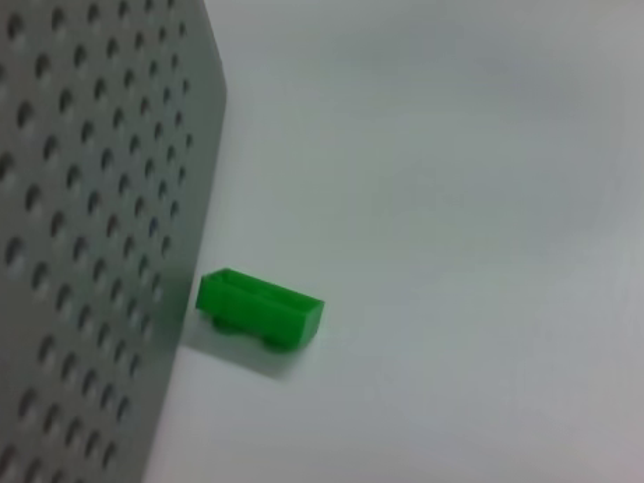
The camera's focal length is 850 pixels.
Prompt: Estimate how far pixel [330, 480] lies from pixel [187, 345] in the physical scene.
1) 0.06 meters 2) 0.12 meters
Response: 1

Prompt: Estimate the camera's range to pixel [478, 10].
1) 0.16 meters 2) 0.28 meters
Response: 2

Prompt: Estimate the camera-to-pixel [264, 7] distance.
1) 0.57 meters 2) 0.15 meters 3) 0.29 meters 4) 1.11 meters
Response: 3

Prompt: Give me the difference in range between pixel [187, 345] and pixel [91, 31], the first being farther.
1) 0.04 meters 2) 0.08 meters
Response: 2

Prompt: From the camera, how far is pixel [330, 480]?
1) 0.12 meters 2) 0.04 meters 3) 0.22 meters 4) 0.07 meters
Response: 3

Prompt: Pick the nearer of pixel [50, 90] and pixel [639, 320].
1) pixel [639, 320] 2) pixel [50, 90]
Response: 2

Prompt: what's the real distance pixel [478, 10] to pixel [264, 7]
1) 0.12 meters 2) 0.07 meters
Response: 2

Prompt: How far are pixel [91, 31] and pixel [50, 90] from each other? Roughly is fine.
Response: 0.02 meters

